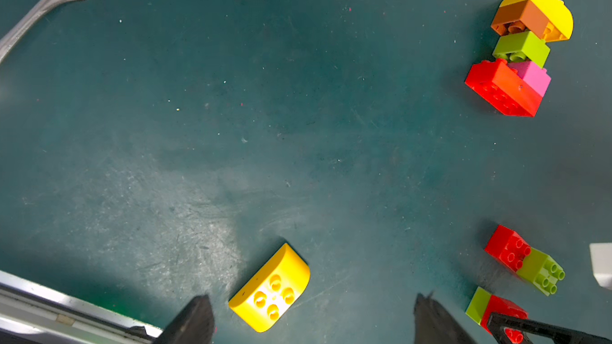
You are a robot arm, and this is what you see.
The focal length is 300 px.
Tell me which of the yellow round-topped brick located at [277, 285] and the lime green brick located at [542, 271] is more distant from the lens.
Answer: the lime green brick
